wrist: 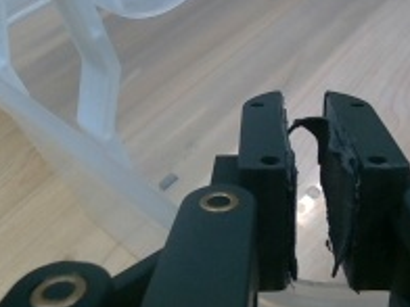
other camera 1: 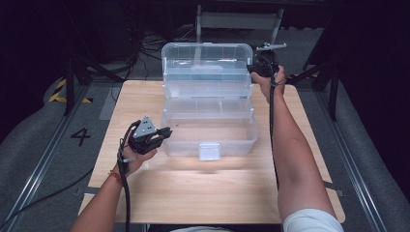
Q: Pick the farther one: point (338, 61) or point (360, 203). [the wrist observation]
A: point (338, 61)
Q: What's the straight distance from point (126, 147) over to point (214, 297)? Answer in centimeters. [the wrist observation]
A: 21.0
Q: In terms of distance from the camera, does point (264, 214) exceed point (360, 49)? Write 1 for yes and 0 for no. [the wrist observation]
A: 0
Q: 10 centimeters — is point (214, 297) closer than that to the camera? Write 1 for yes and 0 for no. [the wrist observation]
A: 1
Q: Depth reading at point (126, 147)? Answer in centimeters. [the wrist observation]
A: 26.2
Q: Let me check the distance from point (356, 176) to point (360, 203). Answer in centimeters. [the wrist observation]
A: 0.5
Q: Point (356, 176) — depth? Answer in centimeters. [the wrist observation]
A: 8.1
